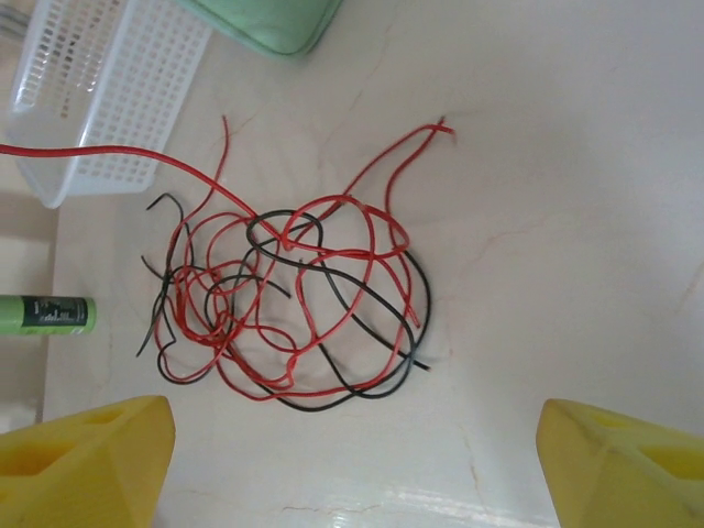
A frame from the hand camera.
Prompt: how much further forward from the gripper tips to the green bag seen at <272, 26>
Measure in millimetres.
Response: The green bag seen at <272, 26>: 322 mm.

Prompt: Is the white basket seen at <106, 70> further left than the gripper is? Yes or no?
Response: Yes

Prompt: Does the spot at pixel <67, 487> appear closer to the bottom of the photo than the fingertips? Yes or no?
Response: Yes.

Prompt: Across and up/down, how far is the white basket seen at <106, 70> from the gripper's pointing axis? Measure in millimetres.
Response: Go 230 mm to the left and 54 mm up.

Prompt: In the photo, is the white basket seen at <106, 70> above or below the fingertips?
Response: In the photo, the white basket seen at <106, 70> is above the fingertips.

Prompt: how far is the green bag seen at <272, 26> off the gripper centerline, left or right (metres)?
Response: Best guess: 0.067 m to the left.

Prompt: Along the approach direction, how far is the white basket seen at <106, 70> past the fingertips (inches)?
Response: Roughly 14.2 in ahead of the tips.

